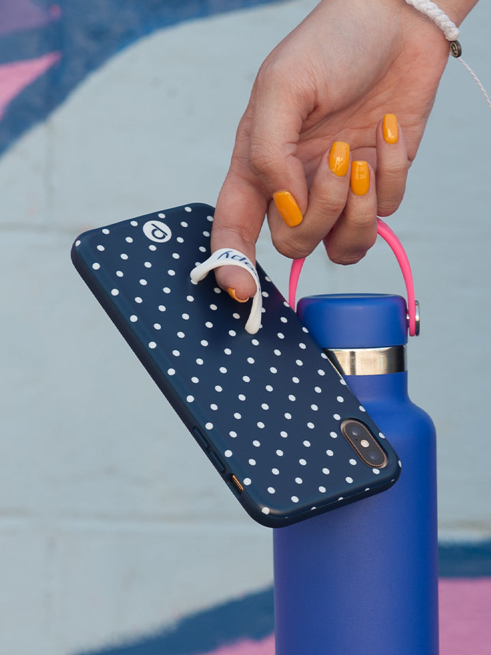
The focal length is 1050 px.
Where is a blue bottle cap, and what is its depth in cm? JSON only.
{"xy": [355, 319], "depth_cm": 47.0}
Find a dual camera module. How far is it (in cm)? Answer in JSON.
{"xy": [363, 443], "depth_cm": 44.4}
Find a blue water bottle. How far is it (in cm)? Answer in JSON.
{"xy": [374, 534], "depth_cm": 44.8}
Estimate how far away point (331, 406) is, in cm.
45.3
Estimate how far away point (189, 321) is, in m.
0.448
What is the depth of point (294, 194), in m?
0.478
